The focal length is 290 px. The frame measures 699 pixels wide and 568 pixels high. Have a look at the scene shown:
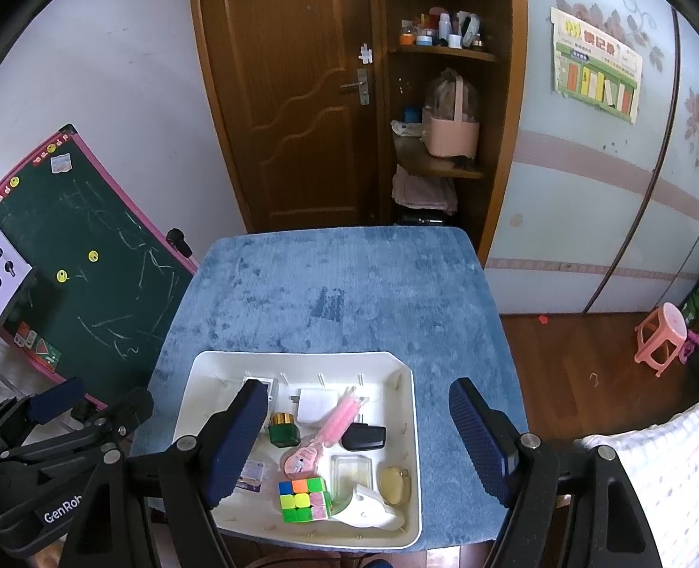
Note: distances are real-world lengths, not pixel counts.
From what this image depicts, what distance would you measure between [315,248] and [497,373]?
0.462 meters

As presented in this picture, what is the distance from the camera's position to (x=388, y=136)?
1.291 m

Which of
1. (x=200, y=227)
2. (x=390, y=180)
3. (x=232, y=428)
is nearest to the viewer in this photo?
(x=232, y=428)

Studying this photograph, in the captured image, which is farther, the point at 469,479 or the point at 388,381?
the point at 388,381

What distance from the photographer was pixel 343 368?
0.388 meters

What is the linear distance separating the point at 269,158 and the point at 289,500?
155.1 cm

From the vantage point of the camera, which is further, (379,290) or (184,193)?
(184,193)

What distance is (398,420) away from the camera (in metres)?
0.373

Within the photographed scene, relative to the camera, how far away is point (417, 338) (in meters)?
0.470

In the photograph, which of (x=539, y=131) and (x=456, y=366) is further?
(x=539, y=131)

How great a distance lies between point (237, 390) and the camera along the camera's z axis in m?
0.426

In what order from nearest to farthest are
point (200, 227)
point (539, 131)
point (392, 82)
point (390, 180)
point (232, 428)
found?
point (232, 428) → point (539, 131) → point (392, 82) → point (200, 227) → point (390, 180)

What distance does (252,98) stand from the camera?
118.6cm

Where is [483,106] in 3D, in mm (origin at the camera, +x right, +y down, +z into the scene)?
(427, -593, 745)

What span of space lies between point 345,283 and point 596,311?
1530mm

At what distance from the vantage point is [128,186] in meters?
0.764

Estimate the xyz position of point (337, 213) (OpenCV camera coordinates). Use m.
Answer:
(-0.072, -0.415, 1.678)

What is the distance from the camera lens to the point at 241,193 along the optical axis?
5.214 feet

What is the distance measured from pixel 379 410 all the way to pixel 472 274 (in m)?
0.341

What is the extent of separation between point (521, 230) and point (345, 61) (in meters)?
1.058

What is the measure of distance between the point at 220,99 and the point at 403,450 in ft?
5.369

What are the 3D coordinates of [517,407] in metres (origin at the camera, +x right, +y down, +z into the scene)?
(0.255, 0.184, 0.358)

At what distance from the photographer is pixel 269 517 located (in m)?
0.283
